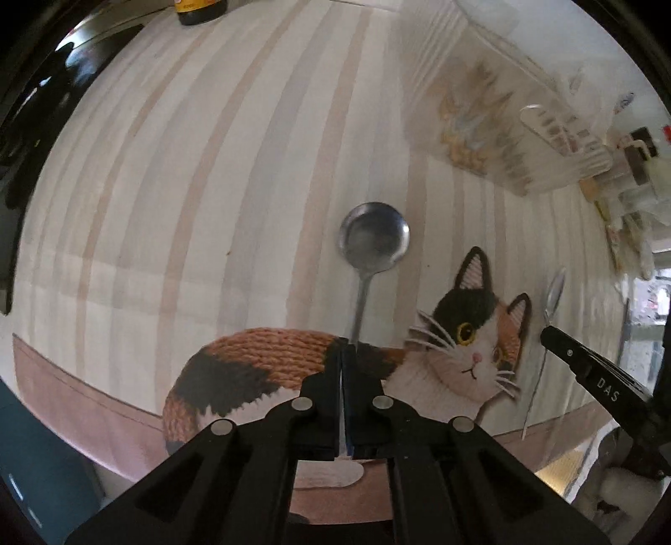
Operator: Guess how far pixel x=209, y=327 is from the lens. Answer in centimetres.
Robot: about 13.1 centimetres
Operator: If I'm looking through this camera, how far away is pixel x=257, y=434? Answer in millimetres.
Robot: about 64 millimetres
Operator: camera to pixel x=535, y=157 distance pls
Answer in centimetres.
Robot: about 12.9 centimetres
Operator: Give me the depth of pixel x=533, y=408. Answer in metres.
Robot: about 0.180 metres
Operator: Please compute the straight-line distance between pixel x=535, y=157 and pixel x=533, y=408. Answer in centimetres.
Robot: about 22.5 centimetres
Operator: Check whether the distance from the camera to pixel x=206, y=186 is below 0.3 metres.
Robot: yes
